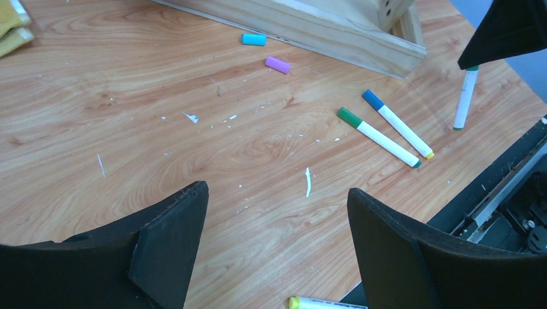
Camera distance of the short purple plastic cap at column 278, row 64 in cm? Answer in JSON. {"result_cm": 34.3}
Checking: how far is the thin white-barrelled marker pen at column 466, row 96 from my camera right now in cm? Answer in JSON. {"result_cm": 34.0}
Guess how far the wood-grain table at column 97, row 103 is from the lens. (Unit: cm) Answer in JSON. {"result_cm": 26.1}
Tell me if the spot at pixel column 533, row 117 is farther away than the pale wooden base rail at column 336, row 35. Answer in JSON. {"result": true}
